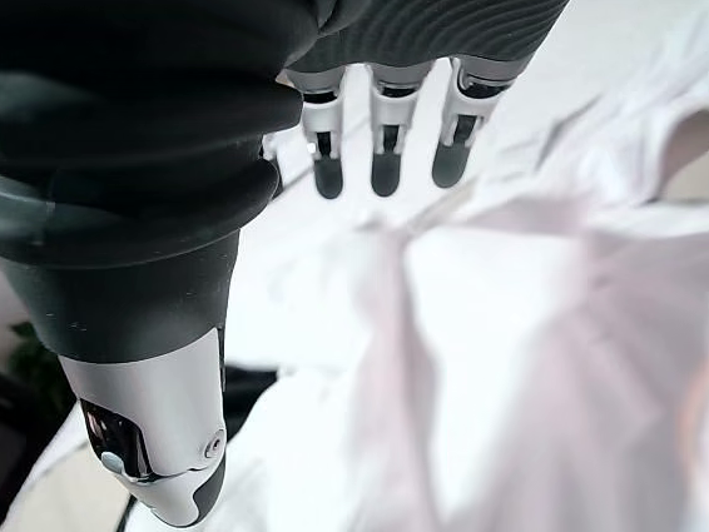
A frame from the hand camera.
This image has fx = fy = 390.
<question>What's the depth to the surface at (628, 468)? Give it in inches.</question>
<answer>Its depth is about 6.0 in.</answer>
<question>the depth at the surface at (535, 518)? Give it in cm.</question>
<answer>About 15.8 cm.</answer>
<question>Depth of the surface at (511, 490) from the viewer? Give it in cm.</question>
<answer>I'd estimate 16.8 cm.</answer>
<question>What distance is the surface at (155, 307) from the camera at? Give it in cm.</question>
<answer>5.9 cm or so.</answer>
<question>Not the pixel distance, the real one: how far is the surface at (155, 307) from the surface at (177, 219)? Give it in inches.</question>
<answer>Straight line: 0.6 in.</answer>
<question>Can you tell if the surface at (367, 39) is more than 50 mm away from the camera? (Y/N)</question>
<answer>Y</answer>
